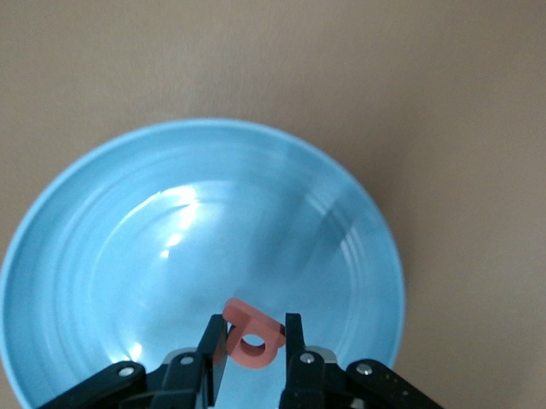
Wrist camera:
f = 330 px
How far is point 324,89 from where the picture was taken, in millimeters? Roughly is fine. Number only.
182
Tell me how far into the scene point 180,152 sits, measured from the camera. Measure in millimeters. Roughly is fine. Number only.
162
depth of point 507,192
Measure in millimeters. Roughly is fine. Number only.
201
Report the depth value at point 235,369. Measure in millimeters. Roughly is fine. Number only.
189
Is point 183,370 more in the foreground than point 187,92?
yes
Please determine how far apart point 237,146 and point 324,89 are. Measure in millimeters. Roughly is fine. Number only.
61
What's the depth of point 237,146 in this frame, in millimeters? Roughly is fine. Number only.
162
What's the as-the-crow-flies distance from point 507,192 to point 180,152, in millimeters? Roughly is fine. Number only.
194
